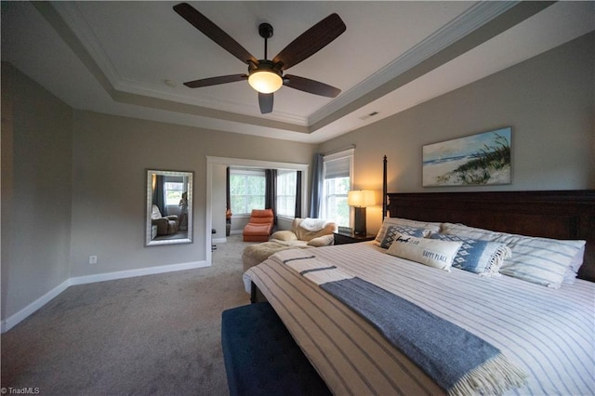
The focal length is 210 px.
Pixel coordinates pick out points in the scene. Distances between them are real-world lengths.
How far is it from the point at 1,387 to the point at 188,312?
3.93ft

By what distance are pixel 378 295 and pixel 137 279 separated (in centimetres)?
358

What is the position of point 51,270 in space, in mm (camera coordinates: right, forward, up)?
(-3057, 2598, -907)

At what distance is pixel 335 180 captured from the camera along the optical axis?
14.5 ft

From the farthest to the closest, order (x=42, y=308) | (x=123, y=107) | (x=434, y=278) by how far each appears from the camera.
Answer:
(x=123, y=107) → (x=42, y=308) → (x=434, y=278)

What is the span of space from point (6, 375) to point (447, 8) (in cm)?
426

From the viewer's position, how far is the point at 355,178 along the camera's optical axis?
379cm

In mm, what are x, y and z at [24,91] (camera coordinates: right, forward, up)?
(-2770, 2121, 1080)

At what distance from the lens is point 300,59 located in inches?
67.5

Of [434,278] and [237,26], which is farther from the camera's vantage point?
[237,26]

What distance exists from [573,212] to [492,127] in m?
0.96

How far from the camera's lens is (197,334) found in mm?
1971

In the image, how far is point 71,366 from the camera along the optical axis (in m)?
1.58

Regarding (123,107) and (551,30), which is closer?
(551,30)

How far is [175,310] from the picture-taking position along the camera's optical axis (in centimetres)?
237

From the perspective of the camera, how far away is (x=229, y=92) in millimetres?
2986

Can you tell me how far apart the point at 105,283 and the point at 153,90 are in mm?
2846

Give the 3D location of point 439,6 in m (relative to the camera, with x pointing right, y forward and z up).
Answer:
(1.11, 1.63, 1.49)

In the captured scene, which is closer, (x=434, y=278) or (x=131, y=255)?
(x=434, y=278)

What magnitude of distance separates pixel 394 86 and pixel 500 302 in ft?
7.34

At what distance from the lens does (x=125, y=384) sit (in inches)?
56.9

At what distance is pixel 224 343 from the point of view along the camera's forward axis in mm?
1281

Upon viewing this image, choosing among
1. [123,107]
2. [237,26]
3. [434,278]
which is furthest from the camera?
[123,107]
